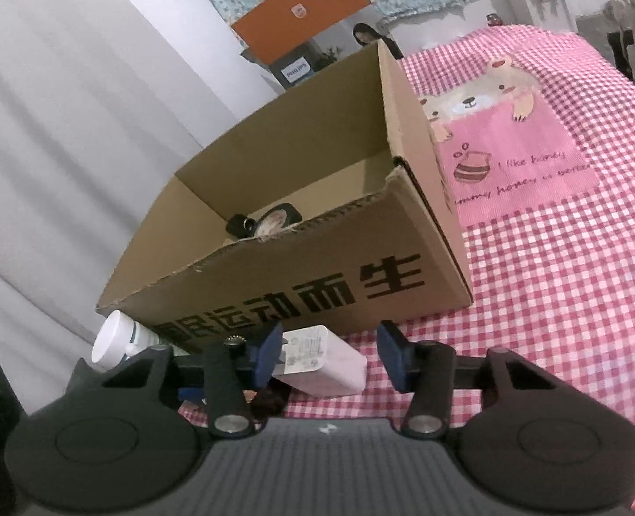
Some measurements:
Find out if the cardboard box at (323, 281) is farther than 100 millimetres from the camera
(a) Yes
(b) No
(a)
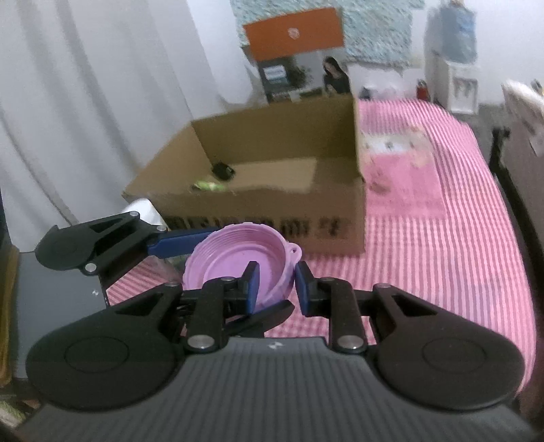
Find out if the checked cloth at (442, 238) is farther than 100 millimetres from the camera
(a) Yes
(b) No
(a)
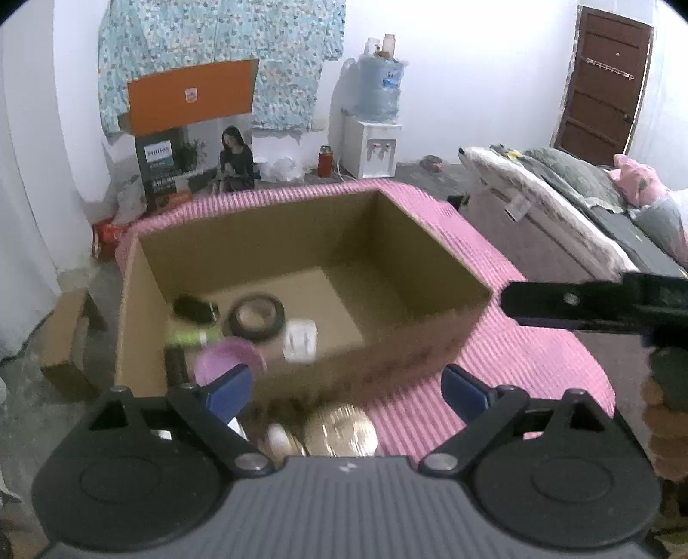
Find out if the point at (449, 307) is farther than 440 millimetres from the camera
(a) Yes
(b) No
(b)
